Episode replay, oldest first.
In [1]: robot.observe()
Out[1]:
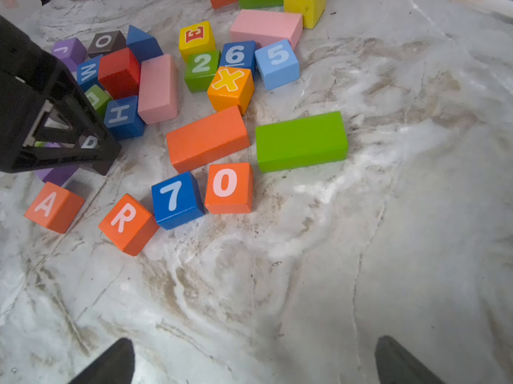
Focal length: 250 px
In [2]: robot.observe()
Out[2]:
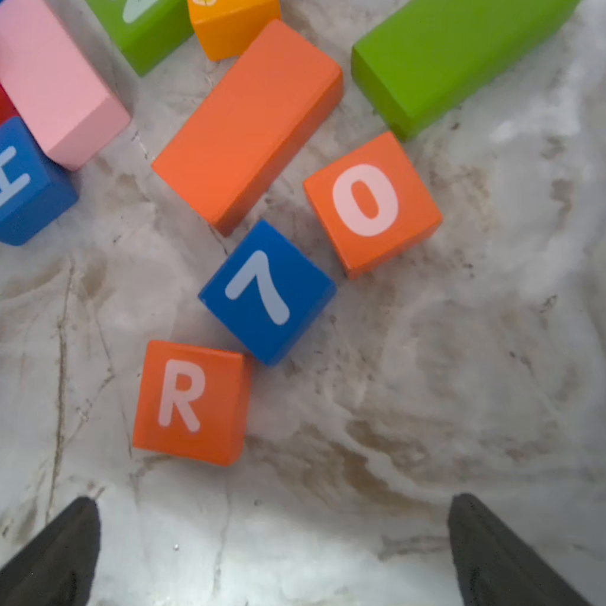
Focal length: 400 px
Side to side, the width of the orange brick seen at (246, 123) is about 32 millimeters.
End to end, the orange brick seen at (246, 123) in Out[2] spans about 58 millimeters.
